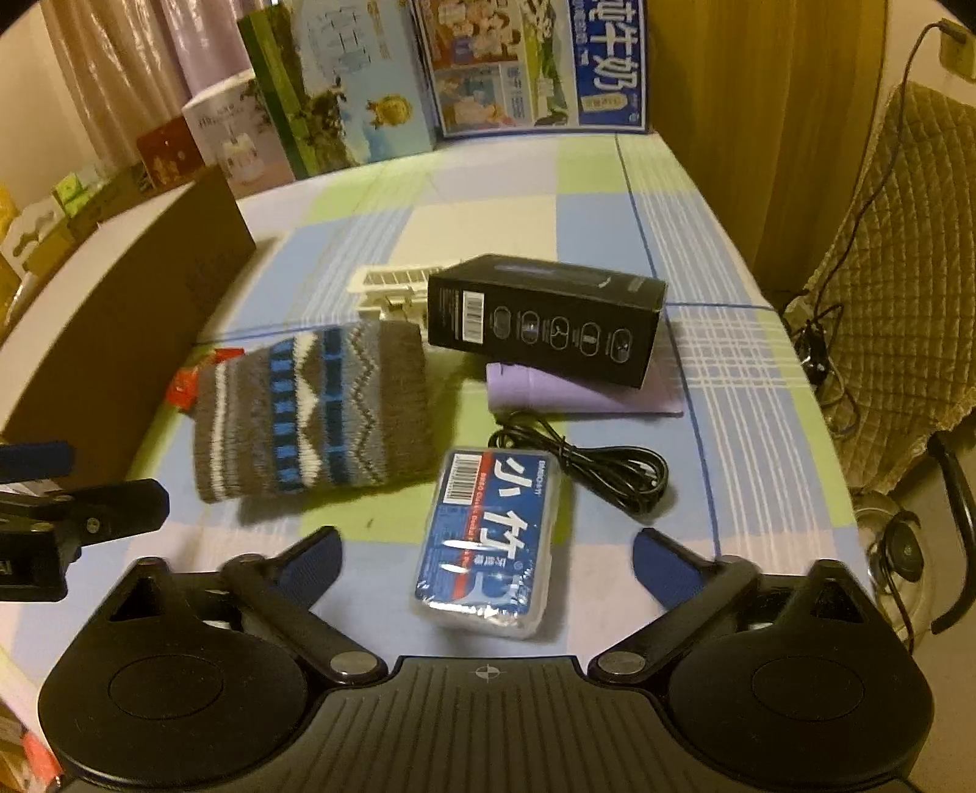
i wonder if the blue plastic-wrapped pack is wider than 2.9 inches
Format: JSON
=> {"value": false}
If I drew a straight line from the white clip at (391, 290) to the purple tube at (580, 397), how long would it be in inches? Format: JSON
=> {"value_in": 6.2}
Give an estimate of the distance between the blue plastic-wrapped pack at (495, 488) and the black carton at (543, 321). Measure in inches. Format: JSON
=> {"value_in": 3.6}
How far into the scene is the white clip, counting from the camera in inches? Format: JSON
=> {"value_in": 12.2}
